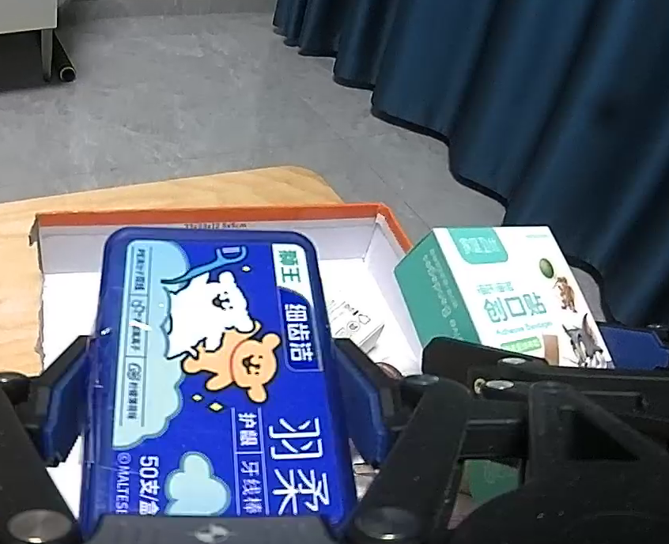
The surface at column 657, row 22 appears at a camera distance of 85.0 cm.
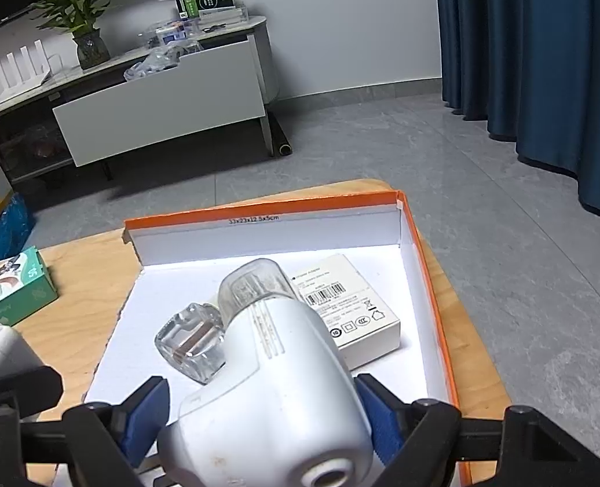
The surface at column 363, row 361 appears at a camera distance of 25.2 cm.
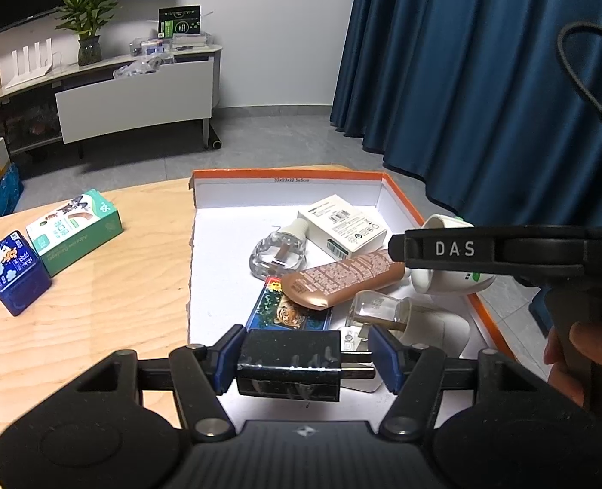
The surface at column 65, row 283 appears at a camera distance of 25.3 cm.
